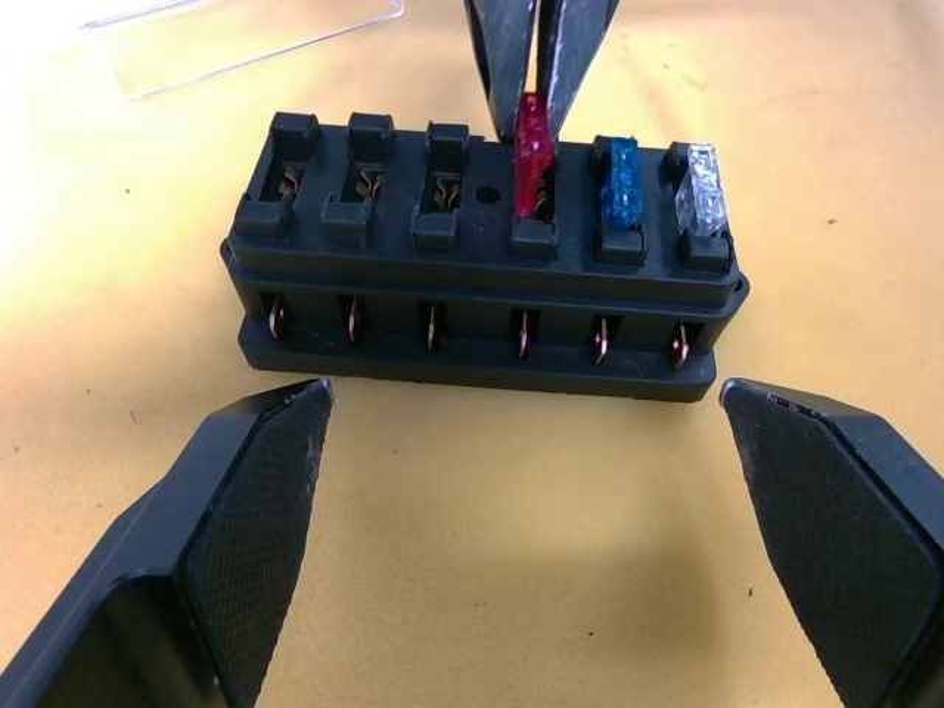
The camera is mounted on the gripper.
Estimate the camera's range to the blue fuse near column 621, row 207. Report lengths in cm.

10.2

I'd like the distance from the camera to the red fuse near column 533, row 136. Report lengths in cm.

10.0

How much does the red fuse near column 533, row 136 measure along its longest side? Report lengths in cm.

2.0

